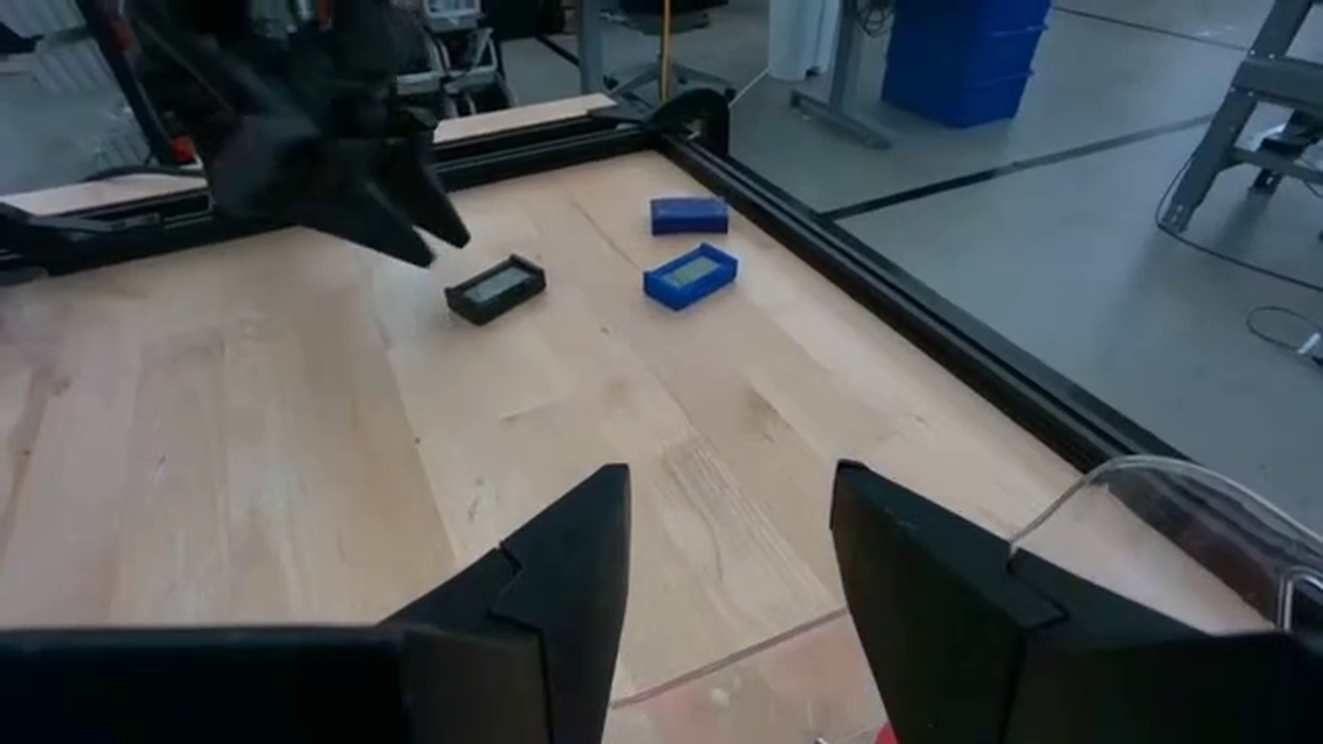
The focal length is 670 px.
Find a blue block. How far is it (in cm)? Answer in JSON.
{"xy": [683, 213], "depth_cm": 52.0}
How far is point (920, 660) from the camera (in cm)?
7.6
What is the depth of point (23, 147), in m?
2.094
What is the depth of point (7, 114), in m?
2.124
